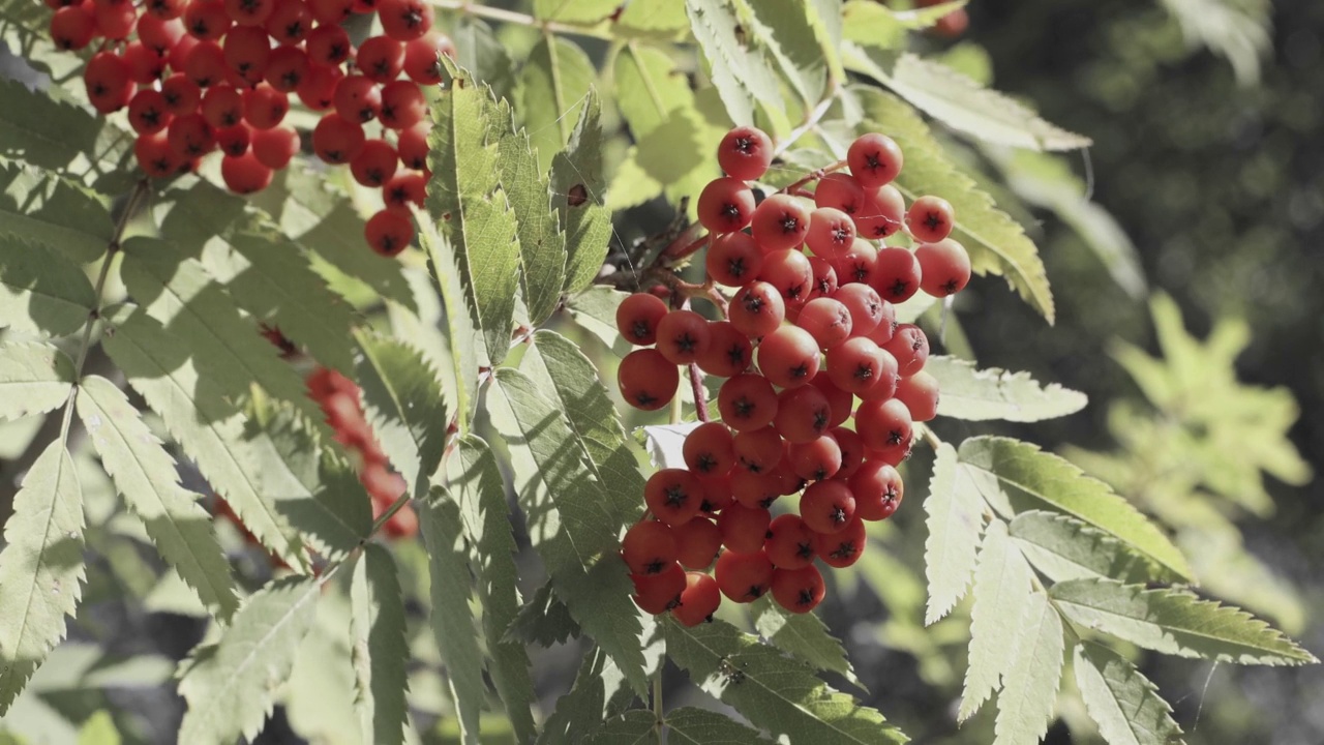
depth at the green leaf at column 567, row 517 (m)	0.239
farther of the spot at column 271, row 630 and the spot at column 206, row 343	spot at column 206, row 343
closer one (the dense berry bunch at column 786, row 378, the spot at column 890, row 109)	dense berry bunch at column 786, row 378
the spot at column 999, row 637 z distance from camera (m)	0.260
